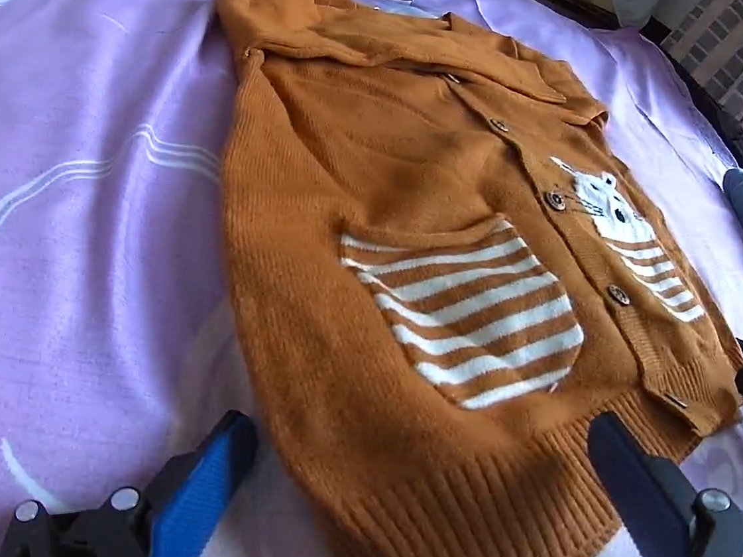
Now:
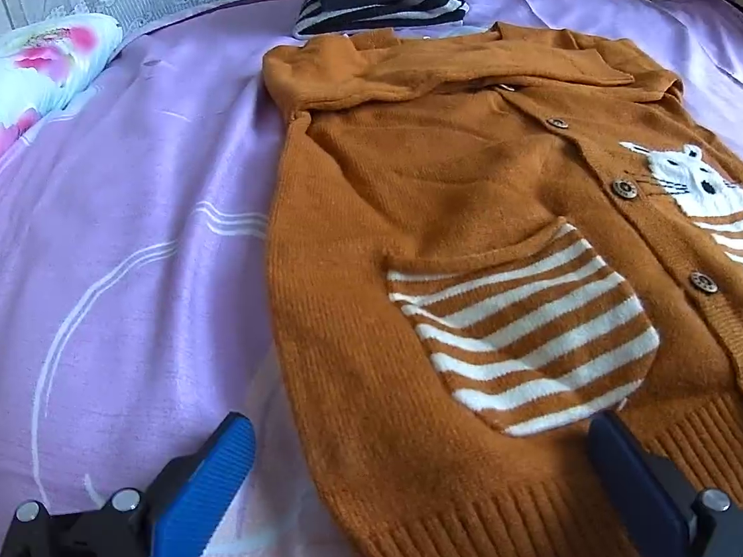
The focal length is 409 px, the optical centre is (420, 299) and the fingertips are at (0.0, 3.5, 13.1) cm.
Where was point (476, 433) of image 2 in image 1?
[438, 404]
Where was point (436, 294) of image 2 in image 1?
[386, 266]
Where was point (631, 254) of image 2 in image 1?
[559, 259]
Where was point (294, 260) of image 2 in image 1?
[254, 208]
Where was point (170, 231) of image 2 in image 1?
[99, 147]
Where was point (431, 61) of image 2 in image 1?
[388, 35]
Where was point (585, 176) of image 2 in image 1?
[521, 181]
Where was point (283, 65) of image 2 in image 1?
out of view
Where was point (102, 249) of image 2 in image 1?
[22, 156]
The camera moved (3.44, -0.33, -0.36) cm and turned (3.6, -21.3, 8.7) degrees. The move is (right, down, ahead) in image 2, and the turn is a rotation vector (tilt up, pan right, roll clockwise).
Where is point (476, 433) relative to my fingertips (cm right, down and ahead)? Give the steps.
Match in image 1: (438, 404)
Lens distortion: small
Without the rotation = (438, 404) rotated by (-3.6, 21.3, -8.7) degrees = (623, 427)
Disparity in x = 623 - 476 = 147 px
Pixels from centre = 623 - 420 = 203 px
Depth = (focal length * move right - pixels from centre * move ahead) / disparity = (409 * 3.44 - 203 * (-0.36)) / 147 = (1406.96 - (-73.08)) / 147 = 1480.04 / 147 = 10.1 cm
Right of the camera ~ 1.5 cm
Down from the camera ~ 3.5 cm
Offset = (right, down, depth) - fingertips = (1.5, 3.5, 10.1) - (0.0, 3.5, 13.1) = (1.5, 0.0, -3.0) cm
Between the fingers? maybe
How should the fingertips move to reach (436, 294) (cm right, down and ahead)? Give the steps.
Match in image 1: (386, 266)
Lens distortion: small
Without the rotation = (386, 266) rotated by (-3.6, 21.3, -8.7) degrees = (538, 285)
Disparity in x = 538 - 436 = 102 px
Pixels from centre = 538 - 420 = 118 px
Depth = (focal length * move right - pixels from centre * move ahead) / disparity = (409 * 3.44 - 118 * (-0.36)) / 102 = (1406.96 - (-42.48)) / 102 = 1449.44 / 102 = 14.2 cm
Right of the camera = (x - centre x) * depth / focal length = (436 - 420) * 14.2 / 409 = 0.6 cm
Down from the camera = (y - centre y) * depth / focal length = (294 - 299) * 14.2 / 409 = -0.2 cm
Offset = (right, down, depth) - fingertips = (0.6, -0.2, 14.2) - (0.0, 3.5, 13.1) = (0.6, -3.7, 1.1) cm
Between the fingers? no
